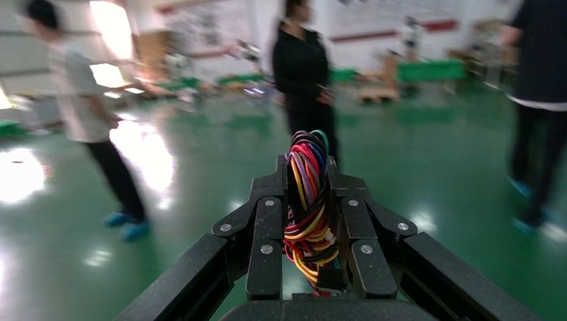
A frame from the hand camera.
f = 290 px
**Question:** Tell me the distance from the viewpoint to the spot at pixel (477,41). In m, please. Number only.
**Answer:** 4.85

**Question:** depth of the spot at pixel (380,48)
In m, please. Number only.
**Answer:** 5.23

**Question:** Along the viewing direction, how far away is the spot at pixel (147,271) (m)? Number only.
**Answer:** 1.68

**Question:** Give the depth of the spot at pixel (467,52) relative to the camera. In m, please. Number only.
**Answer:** 4.94

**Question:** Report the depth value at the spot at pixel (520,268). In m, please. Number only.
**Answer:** 1.46

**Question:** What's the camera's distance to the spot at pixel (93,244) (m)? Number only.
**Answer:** 1.95

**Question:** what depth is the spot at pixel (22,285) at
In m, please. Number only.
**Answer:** 1.65

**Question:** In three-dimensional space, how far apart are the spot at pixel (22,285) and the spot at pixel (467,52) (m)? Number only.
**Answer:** 6.23

